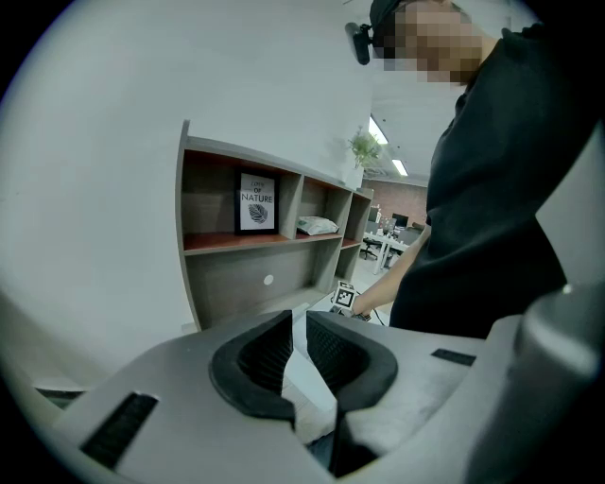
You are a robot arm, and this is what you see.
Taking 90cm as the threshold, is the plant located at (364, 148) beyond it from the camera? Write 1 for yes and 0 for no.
0
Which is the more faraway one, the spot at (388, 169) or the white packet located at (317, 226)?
the spot at (388, 169)
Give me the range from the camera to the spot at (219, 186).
36.9cm
